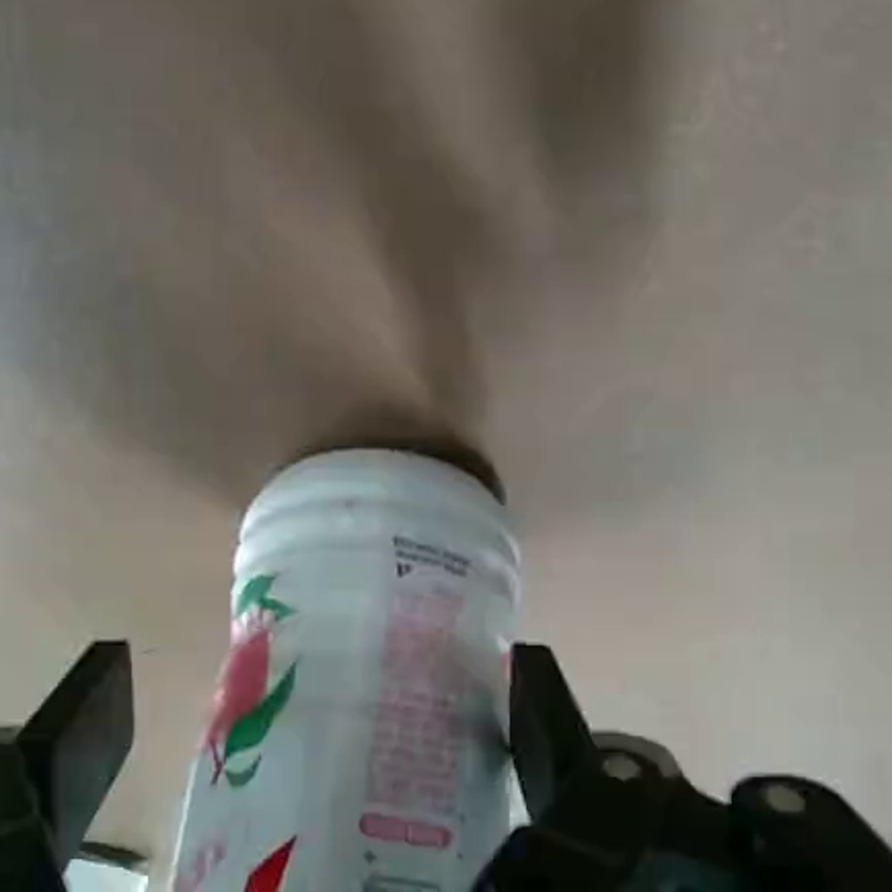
side shift to align with the red-and-green label at 375,646: right: 1 centimeter
the red-and-green label at 375,646 vert. offset from the tool axis, wrist cam: up: 1 centimeter
